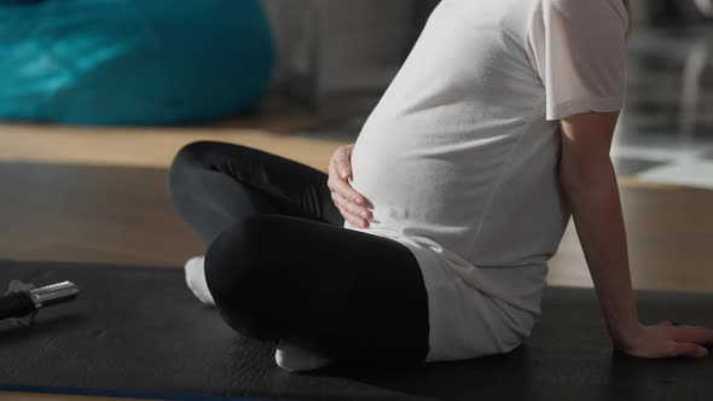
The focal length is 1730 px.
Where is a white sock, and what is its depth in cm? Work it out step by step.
Location: (299, 358)
Endpoints: (274, 353), (331, 364)
Size in pixels = sqrt((331 - 274)**2 + (364 - 353)**2) = 58 px
True size ~ 9.1 cm
Depth = focal length * true size / size in pixels = 1730 * 9.1 / 58 = 271.4 cm
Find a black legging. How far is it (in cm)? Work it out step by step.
Location: (297, 257)
Endpoints: (174, 161), (423, 359)
Size in pixels = sqrt((423 - 174)**2 + (359 - 161)**2) = 318 px
True size ~ 49.3 cm
Depth = focal length * true size / size in pixels = 1730 * 49.3 / 318 = 268.2 cm
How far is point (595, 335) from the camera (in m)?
2.977
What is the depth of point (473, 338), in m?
2.786
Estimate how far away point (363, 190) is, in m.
2.825
